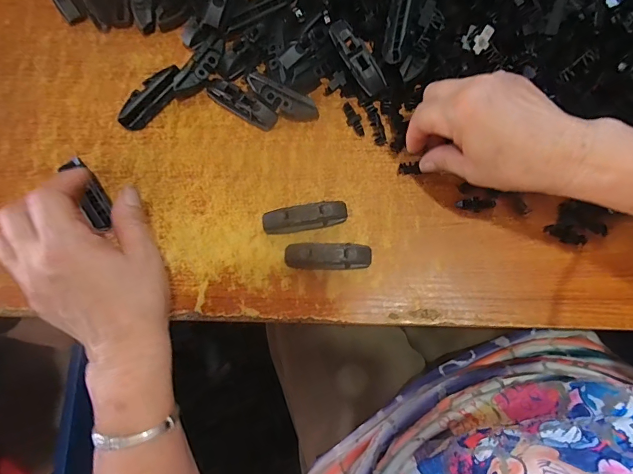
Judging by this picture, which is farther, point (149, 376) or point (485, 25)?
point (485, 25)

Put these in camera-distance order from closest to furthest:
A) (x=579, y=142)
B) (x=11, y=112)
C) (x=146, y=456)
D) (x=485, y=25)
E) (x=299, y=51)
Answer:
(x=579, y=142)
(x=146, y=456)
(x=485, y=25)
(x=299, y=51)
(x=11, y=112)

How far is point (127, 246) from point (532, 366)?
0.356 m

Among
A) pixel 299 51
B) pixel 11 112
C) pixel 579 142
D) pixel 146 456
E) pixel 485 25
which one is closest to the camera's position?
pixel 579 142

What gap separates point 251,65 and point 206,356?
632 millimetres

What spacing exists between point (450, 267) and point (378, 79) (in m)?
0.180

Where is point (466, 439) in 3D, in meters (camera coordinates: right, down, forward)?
(0.111, 0.149, 0.281)

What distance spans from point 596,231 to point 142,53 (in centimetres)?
46.2

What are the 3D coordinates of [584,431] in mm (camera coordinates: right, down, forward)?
(170, 124, 237)

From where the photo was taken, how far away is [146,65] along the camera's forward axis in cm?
39.9

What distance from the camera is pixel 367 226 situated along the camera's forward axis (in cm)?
34.9

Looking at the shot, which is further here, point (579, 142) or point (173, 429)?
point (173, 429)

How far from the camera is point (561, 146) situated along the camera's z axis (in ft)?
0.772

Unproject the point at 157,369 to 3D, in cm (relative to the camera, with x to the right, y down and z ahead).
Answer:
(-10.5, 8.9, 27.3)

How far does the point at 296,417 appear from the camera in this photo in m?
0.443

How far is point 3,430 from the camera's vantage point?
0.601 metres

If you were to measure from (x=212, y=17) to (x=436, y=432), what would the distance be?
41.6 cm

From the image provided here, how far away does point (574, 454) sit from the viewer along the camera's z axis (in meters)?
0.225

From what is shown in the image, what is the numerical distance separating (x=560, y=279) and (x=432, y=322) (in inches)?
4.72

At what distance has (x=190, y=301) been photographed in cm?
34.5

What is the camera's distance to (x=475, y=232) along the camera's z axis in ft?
1.113

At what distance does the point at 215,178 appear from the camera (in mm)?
369

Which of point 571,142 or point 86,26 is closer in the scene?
point 571,142
